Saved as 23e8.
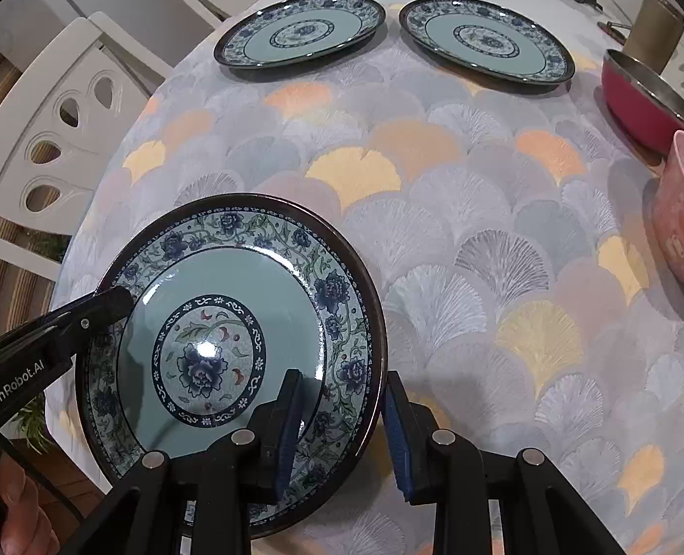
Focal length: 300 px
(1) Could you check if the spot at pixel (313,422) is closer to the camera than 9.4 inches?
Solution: yes
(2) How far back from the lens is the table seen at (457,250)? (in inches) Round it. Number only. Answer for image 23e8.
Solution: 6
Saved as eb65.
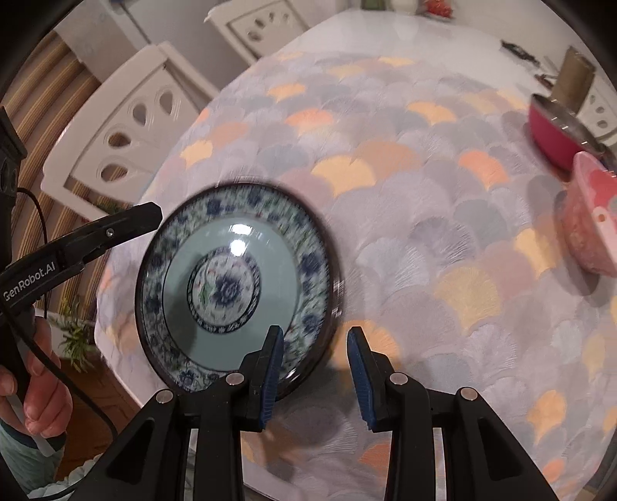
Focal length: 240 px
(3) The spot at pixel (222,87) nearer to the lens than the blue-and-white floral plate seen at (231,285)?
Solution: no
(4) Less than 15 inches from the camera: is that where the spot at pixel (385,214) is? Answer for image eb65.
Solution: yes
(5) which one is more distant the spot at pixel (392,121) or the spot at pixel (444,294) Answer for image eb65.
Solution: spot at pixel (392,121)
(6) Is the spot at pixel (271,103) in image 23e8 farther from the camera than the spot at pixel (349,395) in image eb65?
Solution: yes
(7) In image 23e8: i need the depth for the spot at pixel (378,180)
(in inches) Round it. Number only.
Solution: 7
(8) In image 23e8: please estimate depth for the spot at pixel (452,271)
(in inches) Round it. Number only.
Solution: 6
